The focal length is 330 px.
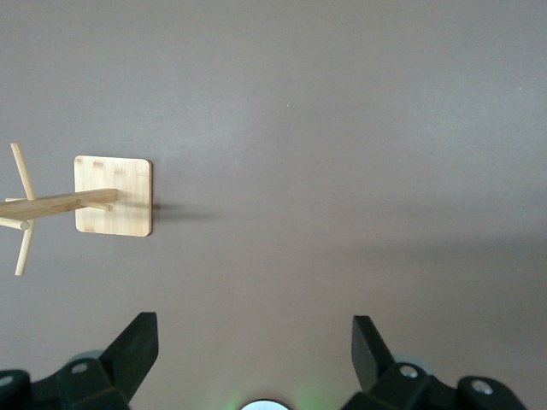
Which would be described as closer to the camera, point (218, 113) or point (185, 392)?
point (218, 113)

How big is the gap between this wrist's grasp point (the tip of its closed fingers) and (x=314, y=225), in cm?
51.6

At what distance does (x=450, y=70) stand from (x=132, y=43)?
61.3 centimetres

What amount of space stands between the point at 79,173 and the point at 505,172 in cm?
85.0

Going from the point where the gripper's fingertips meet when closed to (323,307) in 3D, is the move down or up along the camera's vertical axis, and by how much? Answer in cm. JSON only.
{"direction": "down", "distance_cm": 14.4}

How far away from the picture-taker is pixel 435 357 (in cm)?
69.2

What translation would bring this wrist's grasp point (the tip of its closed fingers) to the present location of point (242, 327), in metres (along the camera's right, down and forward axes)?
(-0.063, 0.194, 0.548)

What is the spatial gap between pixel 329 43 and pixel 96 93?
0.47 meters

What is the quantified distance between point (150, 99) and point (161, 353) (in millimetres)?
546

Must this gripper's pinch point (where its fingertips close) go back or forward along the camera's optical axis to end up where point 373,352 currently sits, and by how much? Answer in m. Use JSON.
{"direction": "back", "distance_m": 0.045}

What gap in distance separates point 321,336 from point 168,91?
1.951 feet

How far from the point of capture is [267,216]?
67.6 centimetres

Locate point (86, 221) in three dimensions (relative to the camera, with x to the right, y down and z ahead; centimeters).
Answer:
(-40.0, 2.7, 69.5)

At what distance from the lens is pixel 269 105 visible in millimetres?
645

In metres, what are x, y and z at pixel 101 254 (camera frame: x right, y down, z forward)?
(-0.378, 0.100, 0.712)

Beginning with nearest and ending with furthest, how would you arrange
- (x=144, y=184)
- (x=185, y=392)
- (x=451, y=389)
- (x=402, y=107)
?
1. (x=451, y=389)
2. (x=402, y=107)
3. (x=144, y=184)
4. (x=185, y=392)

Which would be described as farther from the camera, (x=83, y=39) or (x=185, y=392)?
(x=185, y=392)

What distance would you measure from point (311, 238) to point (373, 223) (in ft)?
0.42

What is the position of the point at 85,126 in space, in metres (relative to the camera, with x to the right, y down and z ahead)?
(-0.393, -0.168, 0.676)

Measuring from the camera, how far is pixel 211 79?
2.119 feet

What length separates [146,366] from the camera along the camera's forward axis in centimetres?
14.0

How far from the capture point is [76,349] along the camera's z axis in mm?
747

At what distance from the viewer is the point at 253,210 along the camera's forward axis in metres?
0.68

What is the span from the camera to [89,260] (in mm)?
716

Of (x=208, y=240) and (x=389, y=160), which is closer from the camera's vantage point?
(x=389, y=160)

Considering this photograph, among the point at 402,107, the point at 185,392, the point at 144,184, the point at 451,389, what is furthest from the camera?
the point at 185,392

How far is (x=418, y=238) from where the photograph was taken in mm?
661
